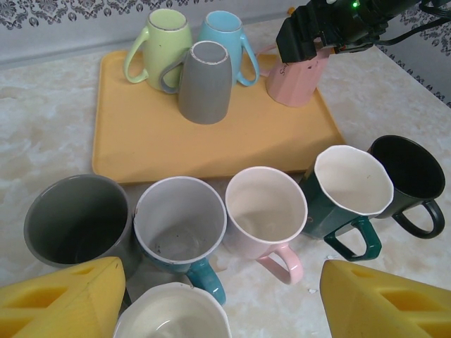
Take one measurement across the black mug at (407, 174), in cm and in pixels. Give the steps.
Real span: about 12.0 cm
Edges: (403, 137), (416, 236)
Span in the image = sqrt((416 - 403)^2 + (236 - 137)^2) = 100 px
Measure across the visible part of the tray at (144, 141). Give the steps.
Real span: about 38.7 cm
Edges: (96, 114), (341, 136)
Span in the image = sqrt((341 - 96)^2 + (136 - 114)^2) = 246 px
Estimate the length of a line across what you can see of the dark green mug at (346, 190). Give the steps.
Real span: about 11.4 cm
Edges: (333, 247), (356, 148)
Span in the image = sqrt((356 - 333)^2 + (247 - 148)^2) = 102 px
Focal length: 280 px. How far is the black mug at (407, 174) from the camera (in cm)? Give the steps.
Depth = focal length * real span / span in the image = 280 * 12.0 / 100 = 33.6 cm
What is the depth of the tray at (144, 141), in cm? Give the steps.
Depth = focal length * real span / span in the image = 280 * 38.7 / 246 = 44.0 cm
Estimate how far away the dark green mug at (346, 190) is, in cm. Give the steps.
Depth = focal length * real span / span in the image = 280 * 11.4 / 102 = 31.3 cm
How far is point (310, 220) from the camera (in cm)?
31.2
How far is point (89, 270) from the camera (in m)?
0.08
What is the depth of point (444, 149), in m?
0.49
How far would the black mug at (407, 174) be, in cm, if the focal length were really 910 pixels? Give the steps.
Depth = focal length * real span / span in the image = 910 * 12.0 / 100 = 109.2 cm
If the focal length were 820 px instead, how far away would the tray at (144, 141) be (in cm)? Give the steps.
Depth = focal length * real span / span in the image = 820 * 38.7 / 246 = 129.0 cm
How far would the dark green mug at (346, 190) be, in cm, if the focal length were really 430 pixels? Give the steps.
Depth = focal length * real span / span in the image = 430 * 11.4 / 102 = 48.1 cm
